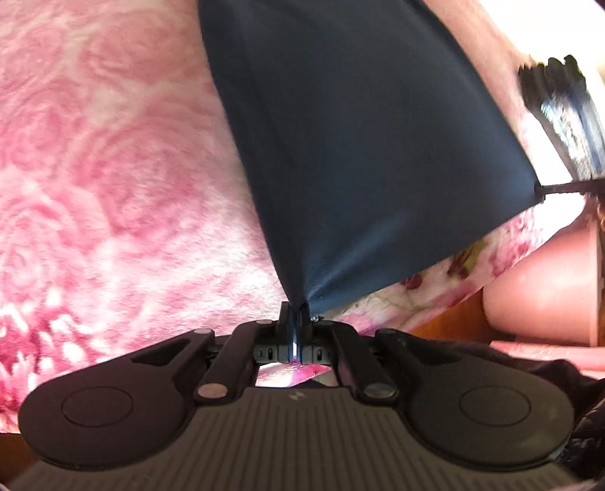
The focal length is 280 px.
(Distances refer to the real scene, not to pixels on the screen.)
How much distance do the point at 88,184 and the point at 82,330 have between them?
11.7 centimetres

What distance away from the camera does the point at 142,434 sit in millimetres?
45

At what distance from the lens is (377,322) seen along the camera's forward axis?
0.261 meters

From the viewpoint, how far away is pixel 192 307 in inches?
8.02

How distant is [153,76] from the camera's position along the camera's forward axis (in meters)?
0.206

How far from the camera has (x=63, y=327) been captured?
16.6 centimetres

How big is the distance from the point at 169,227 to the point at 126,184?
0.169 feet

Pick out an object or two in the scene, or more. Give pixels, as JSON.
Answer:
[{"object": "dark blue garment", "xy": [359, 142]}]

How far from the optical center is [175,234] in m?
0.202

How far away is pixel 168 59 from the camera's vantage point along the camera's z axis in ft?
0.697

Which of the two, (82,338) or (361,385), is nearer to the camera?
(361,385)

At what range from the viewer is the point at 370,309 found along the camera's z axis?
0.260 m

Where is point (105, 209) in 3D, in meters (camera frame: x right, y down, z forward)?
(-0.152, -0.029, 0.183)

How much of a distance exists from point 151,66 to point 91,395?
0.905 feet

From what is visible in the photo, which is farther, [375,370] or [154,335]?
[154,335]

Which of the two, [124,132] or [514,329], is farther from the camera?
[514,329]

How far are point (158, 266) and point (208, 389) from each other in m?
0.160

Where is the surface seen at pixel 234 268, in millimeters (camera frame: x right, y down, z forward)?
(-52, 18, 218)
